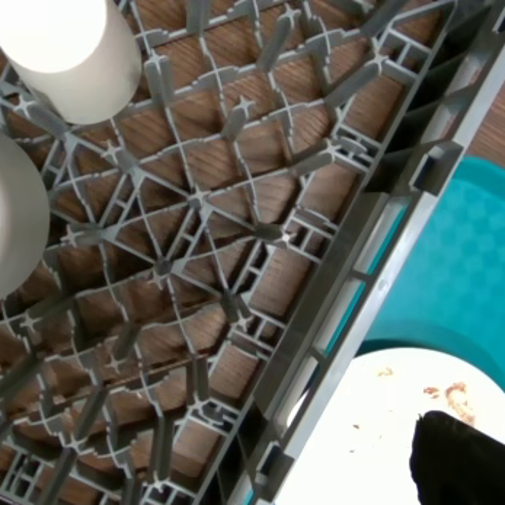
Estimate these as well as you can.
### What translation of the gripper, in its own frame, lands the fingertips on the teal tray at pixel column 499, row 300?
Right 0.233 meters, down 0.108 meters and forward 0.233 meters.

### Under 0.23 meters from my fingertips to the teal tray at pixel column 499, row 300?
Nope.

